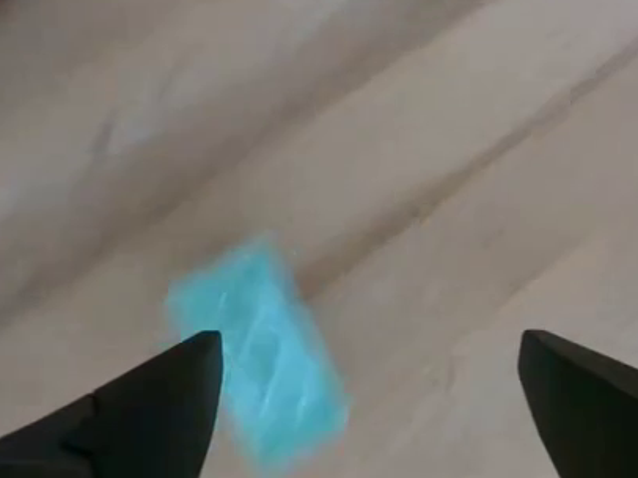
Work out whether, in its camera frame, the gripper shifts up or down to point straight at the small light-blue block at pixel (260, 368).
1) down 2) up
1
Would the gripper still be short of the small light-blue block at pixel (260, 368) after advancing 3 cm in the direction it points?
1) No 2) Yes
2
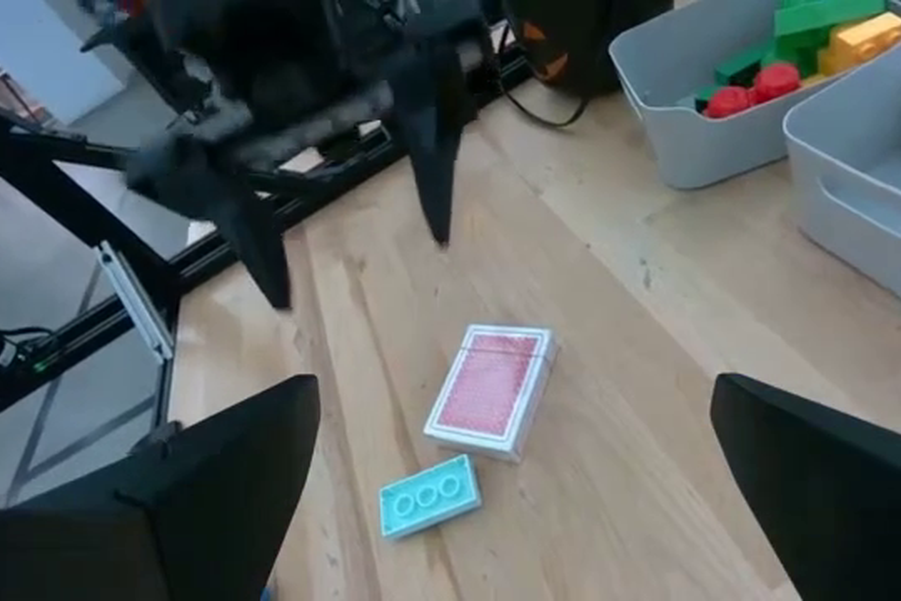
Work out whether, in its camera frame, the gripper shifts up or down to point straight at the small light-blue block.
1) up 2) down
2
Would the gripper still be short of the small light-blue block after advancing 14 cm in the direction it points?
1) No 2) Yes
2
